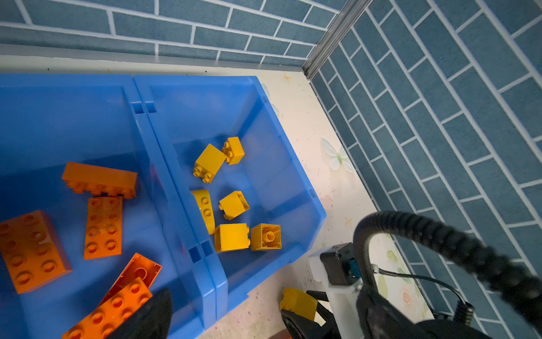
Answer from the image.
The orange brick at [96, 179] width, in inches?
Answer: 1.2 inches
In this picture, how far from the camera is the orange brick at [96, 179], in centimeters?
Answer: 20.9 centimeters
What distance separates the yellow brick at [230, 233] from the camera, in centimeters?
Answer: 25.5 centimeters
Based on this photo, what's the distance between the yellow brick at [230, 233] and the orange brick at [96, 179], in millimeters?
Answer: 161 millimeters
